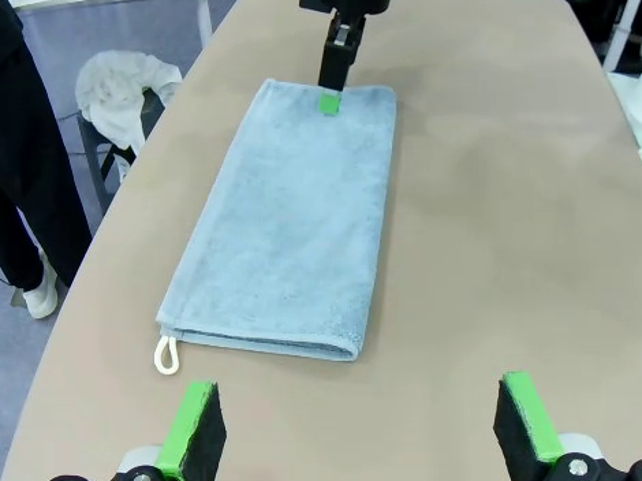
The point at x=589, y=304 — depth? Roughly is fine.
16 in.
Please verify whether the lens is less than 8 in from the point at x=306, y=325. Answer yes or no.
No.
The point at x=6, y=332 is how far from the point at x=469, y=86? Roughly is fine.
61 in.
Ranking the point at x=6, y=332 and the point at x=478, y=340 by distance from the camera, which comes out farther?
The point at x=6, y=332.
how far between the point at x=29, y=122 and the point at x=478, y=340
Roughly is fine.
36 in.
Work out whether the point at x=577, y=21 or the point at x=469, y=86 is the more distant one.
The point at x=577, y=21.
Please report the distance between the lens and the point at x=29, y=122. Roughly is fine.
33 in.
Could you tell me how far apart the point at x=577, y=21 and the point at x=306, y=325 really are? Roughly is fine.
29 in.
